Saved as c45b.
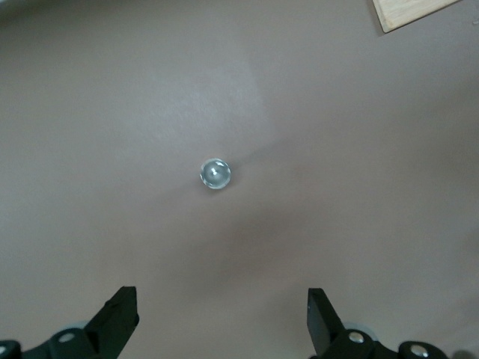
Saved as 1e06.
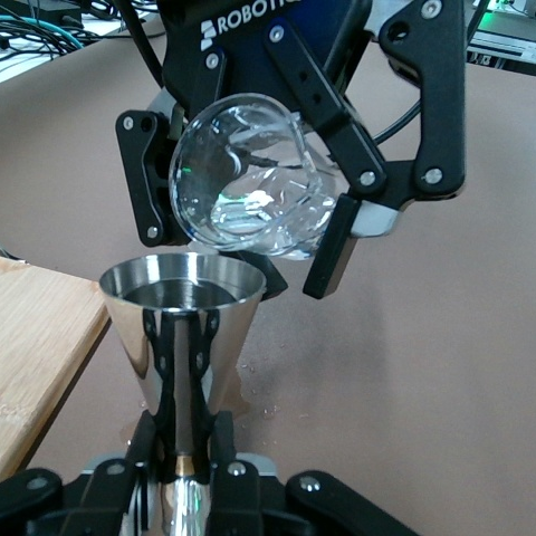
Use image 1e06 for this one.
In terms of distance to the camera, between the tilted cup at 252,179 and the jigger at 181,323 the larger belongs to the tilted cup.
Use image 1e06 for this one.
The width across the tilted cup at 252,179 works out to 0.066 metres.
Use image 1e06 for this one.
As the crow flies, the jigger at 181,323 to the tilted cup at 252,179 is 0.085 metres.
